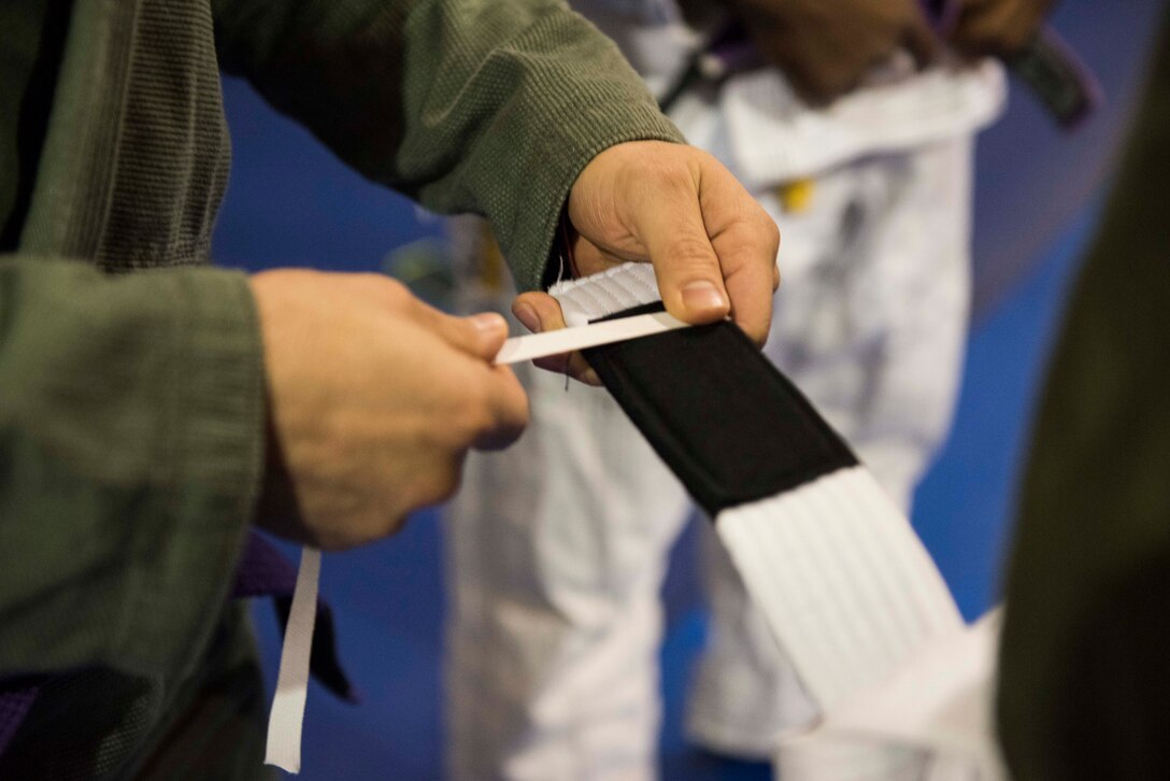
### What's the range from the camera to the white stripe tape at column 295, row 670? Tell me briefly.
The white stripe tape at column 295, row 670 appears at a camera distance of 481 millimetres.

